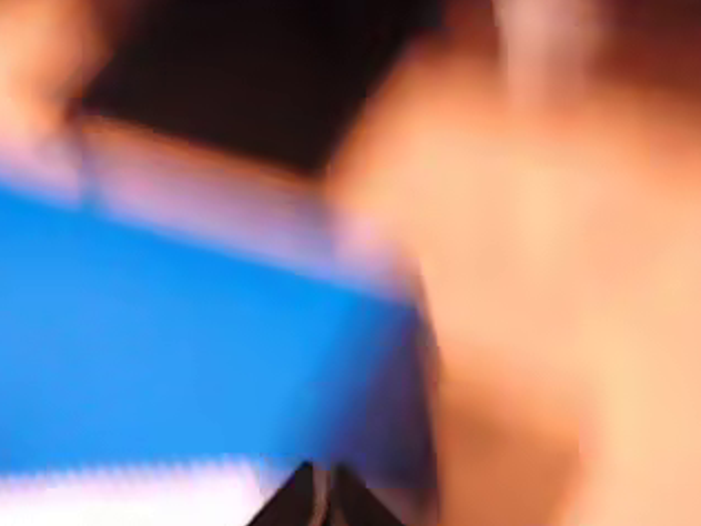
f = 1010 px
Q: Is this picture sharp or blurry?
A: Very blurry
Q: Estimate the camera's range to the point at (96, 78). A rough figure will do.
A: 0.52 m
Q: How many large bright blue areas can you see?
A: There is one large bright blue area.
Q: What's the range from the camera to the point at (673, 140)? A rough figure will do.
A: 0.42 m
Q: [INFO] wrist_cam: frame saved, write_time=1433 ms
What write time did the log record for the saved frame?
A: 1433 ms
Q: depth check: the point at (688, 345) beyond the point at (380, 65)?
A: No
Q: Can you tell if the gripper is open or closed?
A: No, it's not clear
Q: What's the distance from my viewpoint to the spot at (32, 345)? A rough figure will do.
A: 0.26 m
